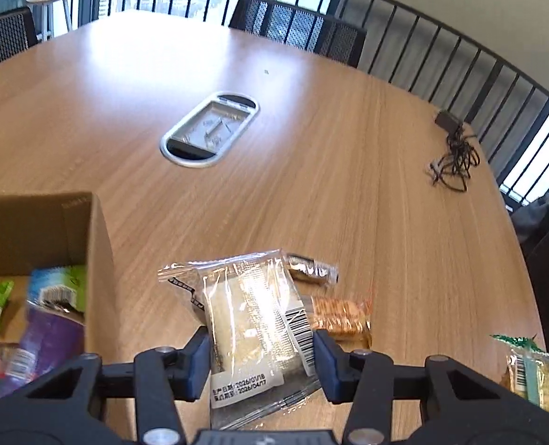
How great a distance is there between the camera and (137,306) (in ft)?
0.956

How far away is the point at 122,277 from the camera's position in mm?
309

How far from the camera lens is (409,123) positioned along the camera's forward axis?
2.544ft

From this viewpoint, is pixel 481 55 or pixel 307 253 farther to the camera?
pixel 481 55

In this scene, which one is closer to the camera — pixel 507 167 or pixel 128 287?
pixel 128 287

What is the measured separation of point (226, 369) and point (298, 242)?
0.272m

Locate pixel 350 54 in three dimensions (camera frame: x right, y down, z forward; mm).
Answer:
(257, -573, 1072)

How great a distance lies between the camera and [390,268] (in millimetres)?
412

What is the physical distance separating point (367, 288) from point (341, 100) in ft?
1.663

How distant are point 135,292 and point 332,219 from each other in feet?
0.852

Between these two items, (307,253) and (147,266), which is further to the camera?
(307,253)

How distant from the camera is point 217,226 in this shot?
0.387 meters

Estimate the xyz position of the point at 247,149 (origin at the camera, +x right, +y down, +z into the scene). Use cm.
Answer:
(-3.9, -10.8, 51.0)

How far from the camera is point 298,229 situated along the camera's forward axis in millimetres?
417

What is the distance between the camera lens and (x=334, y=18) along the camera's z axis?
102.6 centimetres

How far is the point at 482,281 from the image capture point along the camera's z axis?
1.471ft

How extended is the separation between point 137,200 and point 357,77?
755mm

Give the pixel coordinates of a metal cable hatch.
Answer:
(212, 127)

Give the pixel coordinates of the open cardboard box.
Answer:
(99, 268)
